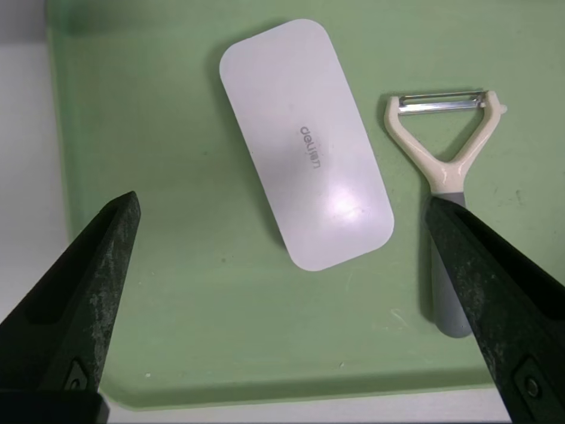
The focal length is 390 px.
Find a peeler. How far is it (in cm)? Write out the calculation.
Position in the image: (445, 172)
Edge pixels: (386, 109), (479, 150)
Size in pixels = sqrt((479 - 386)^2 + (150 - 109)^2) = 102 px
Real size ≈ 5.9 cm
Depth = focal length * real size / size in pixels = 390 * 5.9 / 102 = 22.6 cm
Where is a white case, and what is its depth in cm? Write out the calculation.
Position in the image: (288, 90)
Edge pixels: (265, 31), (352, 257)
Size in pixels = sqrt((352 - 265)^2 + (257 - 31)^2) = 242 px
Real size ≈ 13.1 cm
Depth = focal length * real size / size in pixels = 390 * 13.1 / 242 = 21.1 cm
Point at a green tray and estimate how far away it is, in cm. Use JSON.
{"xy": [245, 330], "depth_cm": 24.1}
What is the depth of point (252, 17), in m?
0.226
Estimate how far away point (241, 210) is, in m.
0.236
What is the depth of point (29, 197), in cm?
23.7
